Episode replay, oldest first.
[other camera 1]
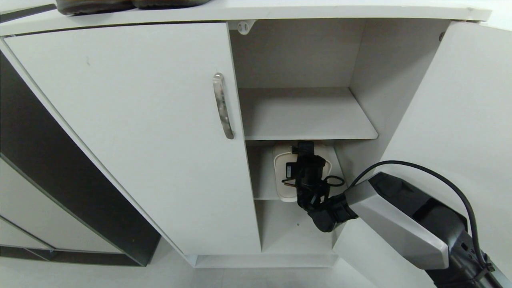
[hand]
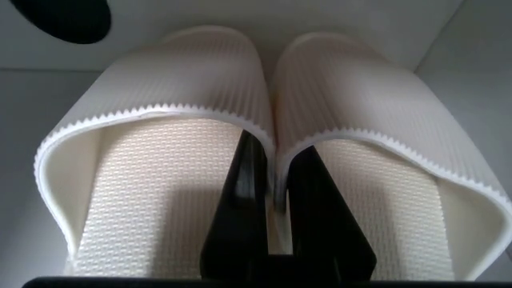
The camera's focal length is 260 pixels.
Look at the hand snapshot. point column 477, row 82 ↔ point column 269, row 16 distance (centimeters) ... 14
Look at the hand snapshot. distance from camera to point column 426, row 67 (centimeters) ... 21
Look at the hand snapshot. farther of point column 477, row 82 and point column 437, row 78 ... point column 437, row 78
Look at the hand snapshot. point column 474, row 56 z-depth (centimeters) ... 17
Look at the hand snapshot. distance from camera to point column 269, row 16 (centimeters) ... 19
